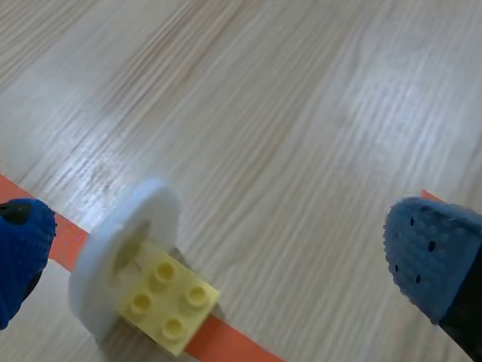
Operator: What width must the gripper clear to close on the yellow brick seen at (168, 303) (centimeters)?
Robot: I'd estimate 3.4 centimeters.
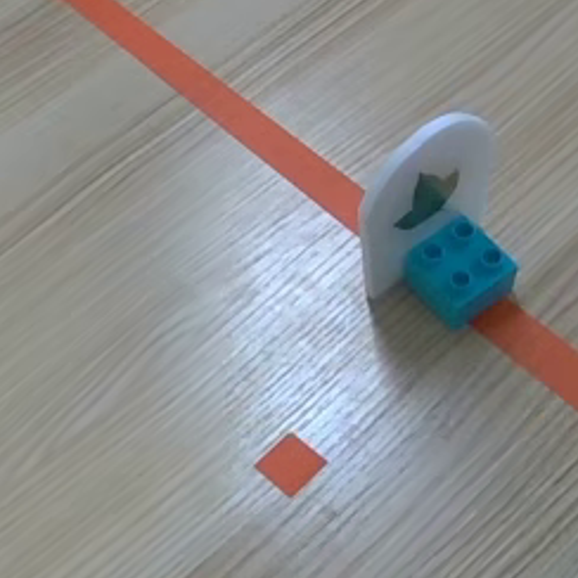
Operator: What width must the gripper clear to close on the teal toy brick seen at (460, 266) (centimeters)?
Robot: I'd estimate 3.6 centimeters.
